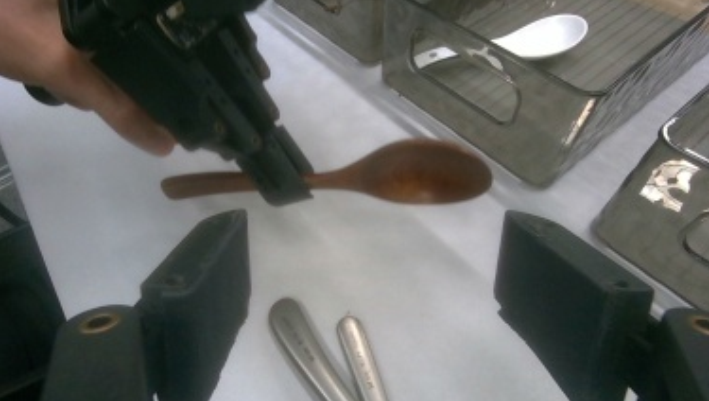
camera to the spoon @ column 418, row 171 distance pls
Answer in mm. roughly 208 mm
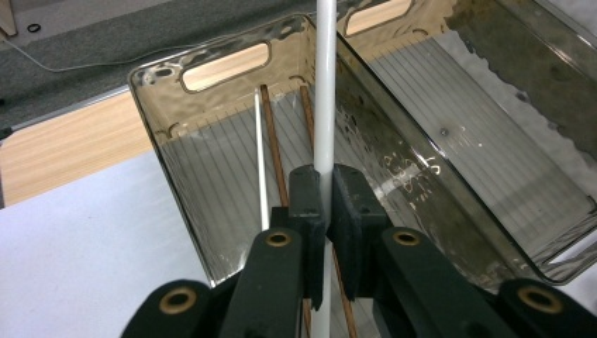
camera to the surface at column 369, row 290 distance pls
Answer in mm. roughly 78 mm
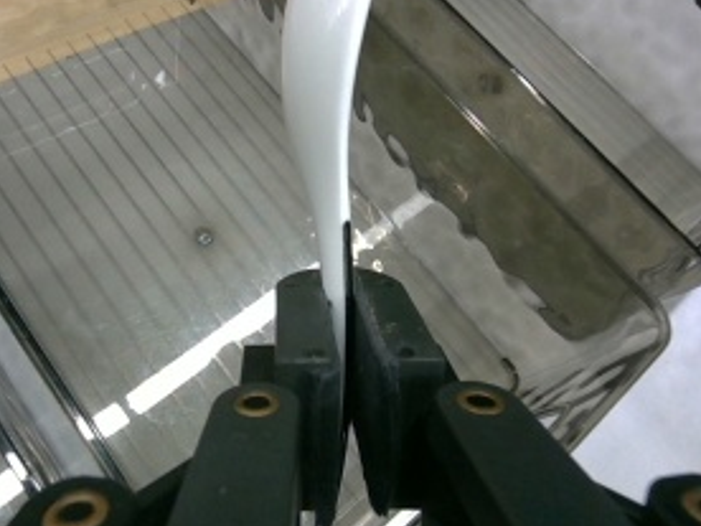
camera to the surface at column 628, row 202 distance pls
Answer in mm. roughly 198 mm
